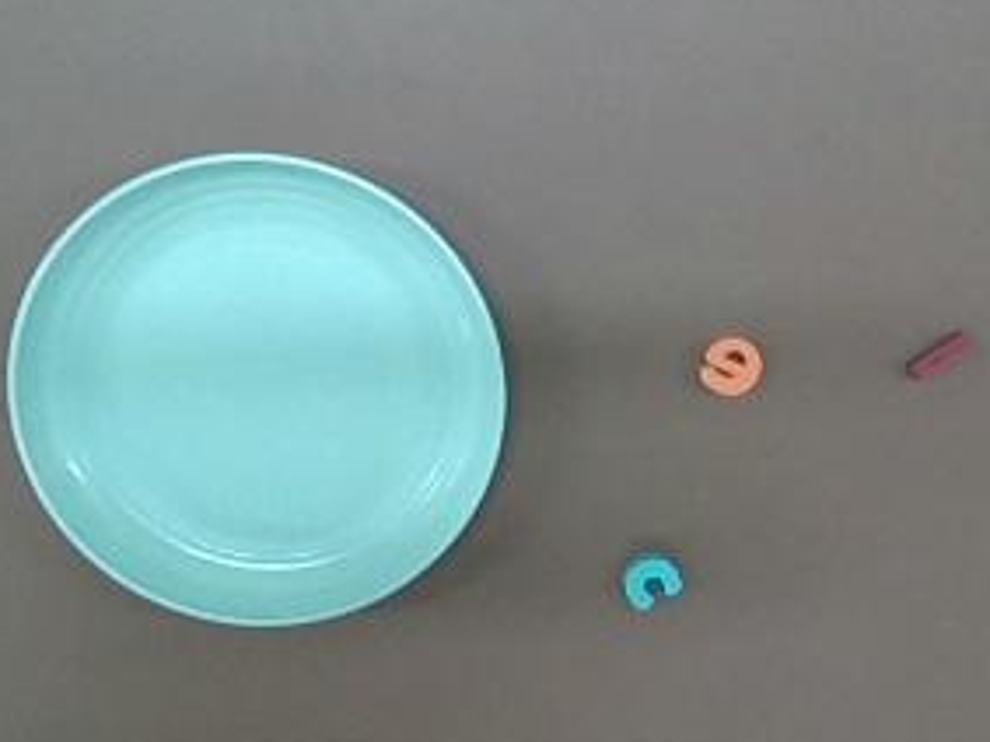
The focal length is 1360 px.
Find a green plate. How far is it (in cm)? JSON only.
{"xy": [253, 355], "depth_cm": 56.7}
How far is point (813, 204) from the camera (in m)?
0.58
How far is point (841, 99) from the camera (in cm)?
57.1
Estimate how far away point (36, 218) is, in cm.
55.0
